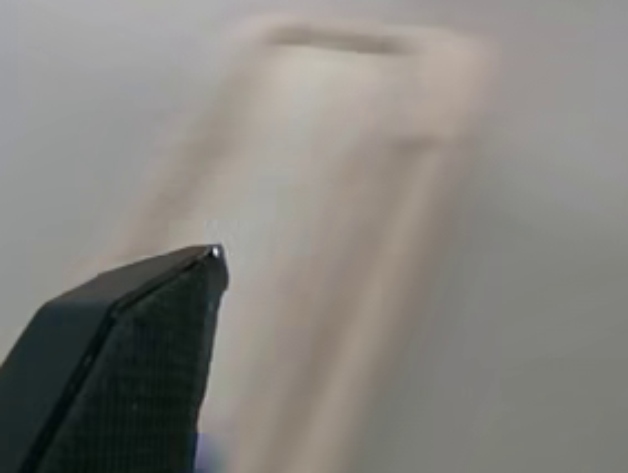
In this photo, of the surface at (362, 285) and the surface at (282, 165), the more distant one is the surface at (282, 165).
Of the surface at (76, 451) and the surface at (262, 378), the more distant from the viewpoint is the surface at (262, 378).
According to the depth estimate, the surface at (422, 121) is 0.175 metres from the camera.
